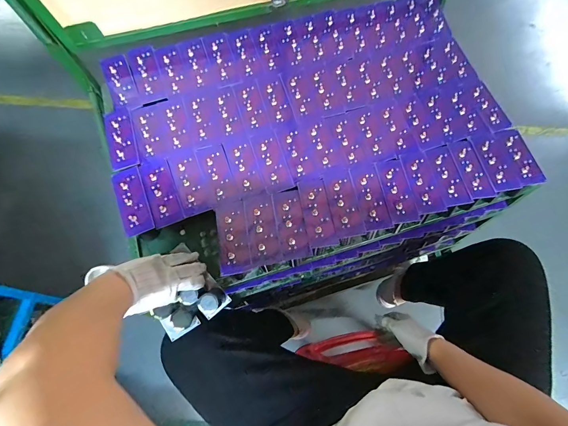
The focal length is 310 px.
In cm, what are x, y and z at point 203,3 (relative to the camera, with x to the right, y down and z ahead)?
(-16.0, -42.4, 68.2)

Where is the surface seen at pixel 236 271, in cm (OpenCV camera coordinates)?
(-8.0, 10.3, 54.1)

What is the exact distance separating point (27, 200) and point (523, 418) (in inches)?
84.52

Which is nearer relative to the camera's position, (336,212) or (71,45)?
(336,212)

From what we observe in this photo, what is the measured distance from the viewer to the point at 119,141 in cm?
66.3

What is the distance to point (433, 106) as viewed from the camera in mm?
675

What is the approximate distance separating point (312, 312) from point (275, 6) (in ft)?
3.181

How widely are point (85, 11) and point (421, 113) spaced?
2.208ft

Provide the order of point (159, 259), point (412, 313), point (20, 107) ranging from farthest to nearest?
point (20, 107), point (412, 313), point (159, 259)

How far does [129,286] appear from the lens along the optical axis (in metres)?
0.426

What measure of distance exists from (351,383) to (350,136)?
47.8 centimetres

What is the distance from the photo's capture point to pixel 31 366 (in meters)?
0.228

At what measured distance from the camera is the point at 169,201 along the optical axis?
23.90 inches

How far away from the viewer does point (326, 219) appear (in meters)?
0.569

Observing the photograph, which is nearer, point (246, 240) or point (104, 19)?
point (246, 240)

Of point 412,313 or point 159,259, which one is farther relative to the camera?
point 412,313

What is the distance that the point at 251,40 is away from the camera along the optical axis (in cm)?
75.0

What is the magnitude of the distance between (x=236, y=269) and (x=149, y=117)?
1.251ft

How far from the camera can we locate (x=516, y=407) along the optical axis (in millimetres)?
378

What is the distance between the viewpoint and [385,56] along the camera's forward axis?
73.3cm

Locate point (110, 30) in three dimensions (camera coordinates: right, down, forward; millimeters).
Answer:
(-337, -355, 669)

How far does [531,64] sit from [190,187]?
2.397 m

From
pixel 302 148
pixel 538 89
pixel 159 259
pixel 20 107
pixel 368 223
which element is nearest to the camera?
pixel 159 259
